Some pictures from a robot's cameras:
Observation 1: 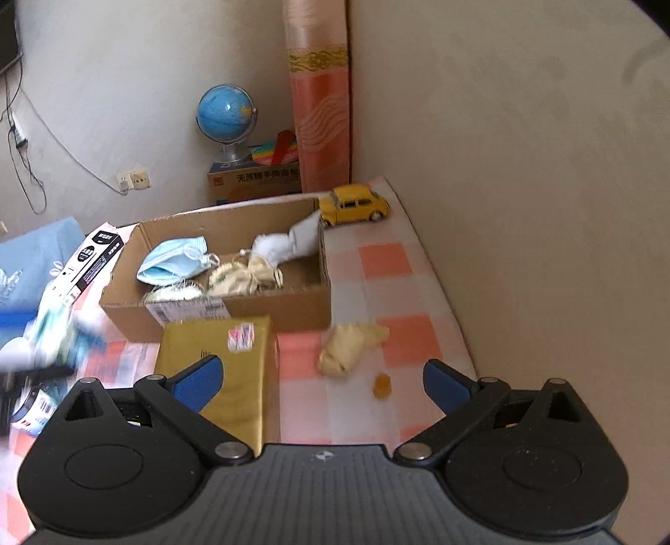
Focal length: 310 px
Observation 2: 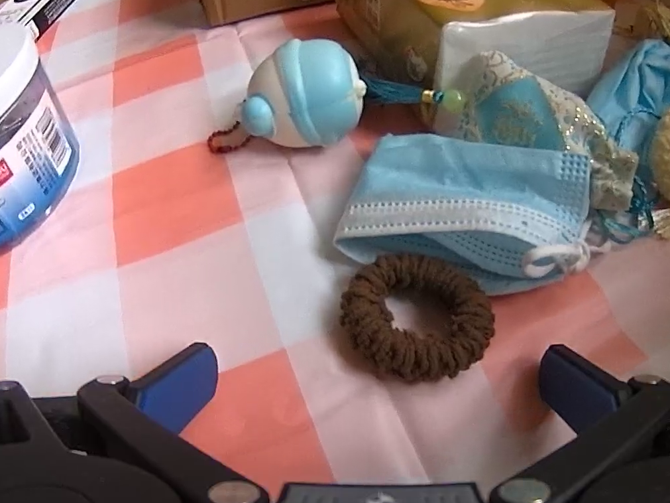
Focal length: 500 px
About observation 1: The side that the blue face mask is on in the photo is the left.
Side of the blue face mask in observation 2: right.
